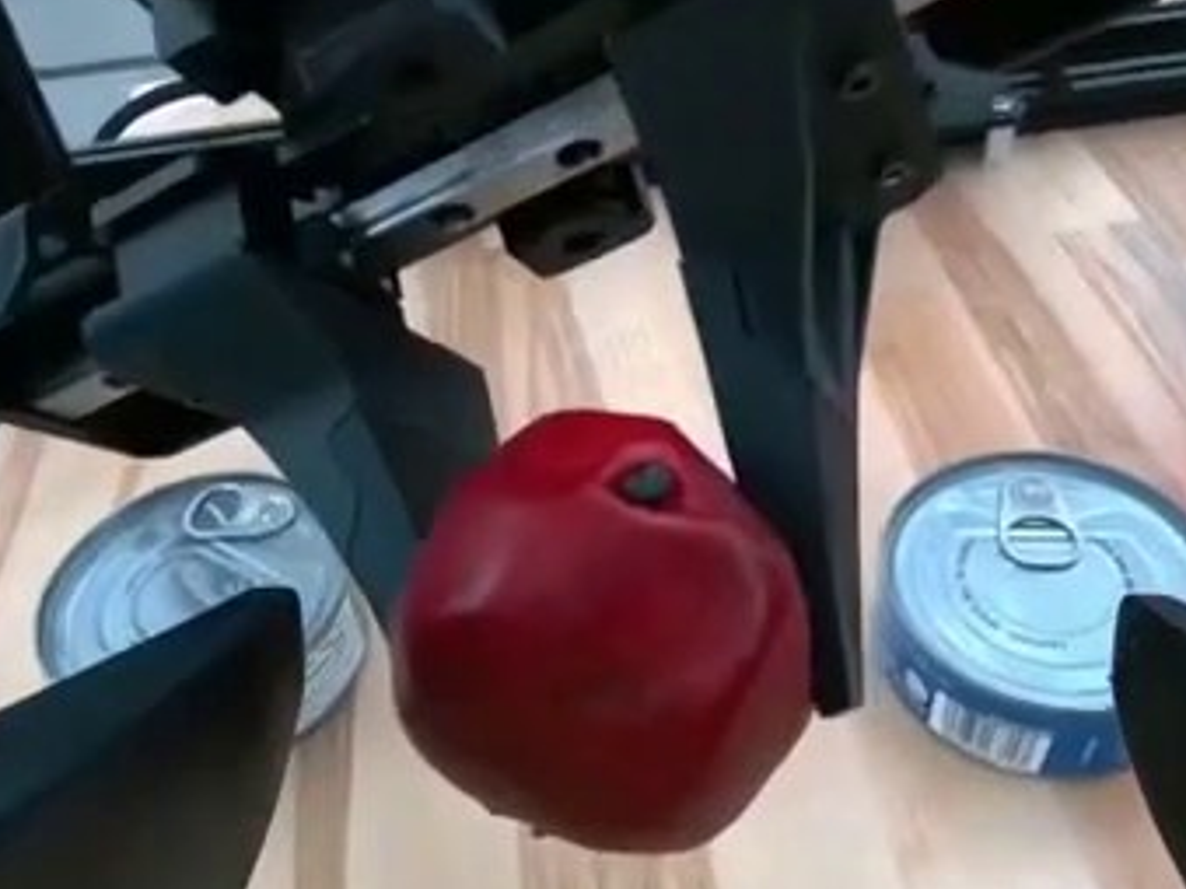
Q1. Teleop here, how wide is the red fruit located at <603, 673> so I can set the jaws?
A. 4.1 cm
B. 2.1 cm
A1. A.

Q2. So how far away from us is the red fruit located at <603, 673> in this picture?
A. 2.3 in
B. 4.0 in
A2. B.

